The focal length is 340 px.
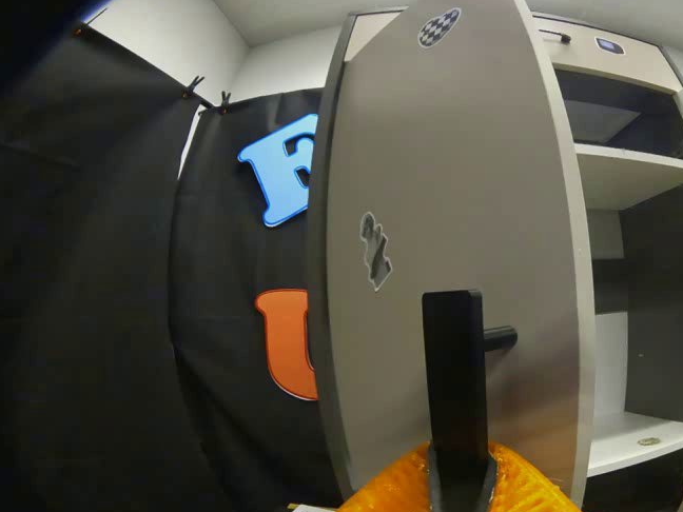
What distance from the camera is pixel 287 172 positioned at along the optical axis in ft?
2.842

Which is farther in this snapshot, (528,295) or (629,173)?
(629,173)

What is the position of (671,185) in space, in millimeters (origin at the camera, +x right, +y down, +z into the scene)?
(456, -144, 305)

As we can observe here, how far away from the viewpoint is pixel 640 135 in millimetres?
365

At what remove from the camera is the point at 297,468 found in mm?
694

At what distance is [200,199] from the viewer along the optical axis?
865mm

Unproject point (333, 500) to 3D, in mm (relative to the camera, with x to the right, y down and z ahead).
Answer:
(-93, 693, 664)

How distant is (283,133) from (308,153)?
4.71 inches

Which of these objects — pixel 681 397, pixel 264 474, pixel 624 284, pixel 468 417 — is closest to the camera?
pixel 468 417

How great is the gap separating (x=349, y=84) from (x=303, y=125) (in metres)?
0.611

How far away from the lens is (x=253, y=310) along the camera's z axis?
2.600 ft

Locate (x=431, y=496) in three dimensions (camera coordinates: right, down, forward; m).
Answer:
(0.020, 0.085, 0.078)

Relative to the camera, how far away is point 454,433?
0.104 m

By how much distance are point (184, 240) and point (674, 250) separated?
104.3 cm

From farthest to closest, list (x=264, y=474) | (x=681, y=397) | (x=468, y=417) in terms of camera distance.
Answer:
(x=264, y=474) > (x=681, y=397) > (x=468, y=417)

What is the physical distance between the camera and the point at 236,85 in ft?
3.389

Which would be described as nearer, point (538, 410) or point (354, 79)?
point (538, 410)

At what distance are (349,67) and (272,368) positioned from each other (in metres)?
0.695

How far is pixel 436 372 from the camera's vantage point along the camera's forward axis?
114 millimetres

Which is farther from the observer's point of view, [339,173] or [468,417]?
[339,173]

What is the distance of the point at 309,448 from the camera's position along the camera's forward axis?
2.297 feet

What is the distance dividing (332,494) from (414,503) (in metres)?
0.835

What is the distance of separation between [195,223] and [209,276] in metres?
0.164
